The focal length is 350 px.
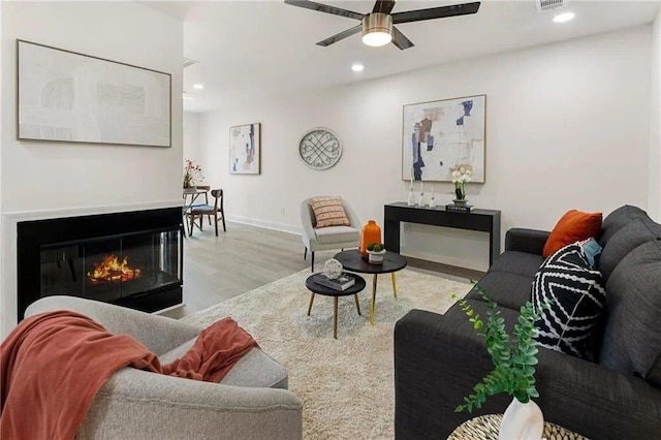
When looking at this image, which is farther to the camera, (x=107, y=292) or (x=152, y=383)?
(x=107, y=292)

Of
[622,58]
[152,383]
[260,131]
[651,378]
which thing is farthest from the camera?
[260,131]

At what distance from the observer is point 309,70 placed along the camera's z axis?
4.85 metres

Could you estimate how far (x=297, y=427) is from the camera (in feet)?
3.45

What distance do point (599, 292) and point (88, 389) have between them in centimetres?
152

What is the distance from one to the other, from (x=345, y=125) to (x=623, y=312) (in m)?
4.91

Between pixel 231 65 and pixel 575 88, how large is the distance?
396cm

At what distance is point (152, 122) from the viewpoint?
9.58 ft

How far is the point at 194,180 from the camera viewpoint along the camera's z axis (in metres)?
8.44

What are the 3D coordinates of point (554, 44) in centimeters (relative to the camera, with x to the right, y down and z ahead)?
(233, -182, 369)

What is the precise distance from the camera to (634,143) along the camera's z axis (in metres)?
3.36

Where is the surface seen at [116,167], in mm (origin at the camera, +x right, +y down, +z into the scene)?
(-1675, -408, 2768)

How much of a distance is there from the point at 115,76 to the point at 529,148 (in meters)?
4.04

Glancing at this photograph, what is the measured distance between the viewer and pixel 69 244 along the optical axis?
2.53 metres

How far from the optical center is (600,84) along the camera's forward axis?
11.4ft

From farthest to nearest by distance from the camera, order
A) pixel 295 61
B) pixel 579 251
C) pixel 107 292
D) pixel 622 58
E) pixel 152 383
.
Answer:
pixel 295 61, pixel 622 58, pixel 107 292, pixel 579 251, pixel 152 383

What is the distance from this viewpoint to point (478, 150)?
4.23m

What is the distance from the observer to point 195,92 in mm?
6188

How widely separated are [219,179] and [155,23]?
5.33m

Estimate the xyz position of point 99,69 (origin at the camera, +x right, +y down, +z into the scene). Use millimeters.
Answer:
(-1698, -1106, 2605)

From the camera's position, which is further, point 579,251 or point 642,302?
point 579,251

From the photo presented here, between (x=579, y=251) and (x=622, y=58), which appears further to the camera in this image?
(x=622, y=58)

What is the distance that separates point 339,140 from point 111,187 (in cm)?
366
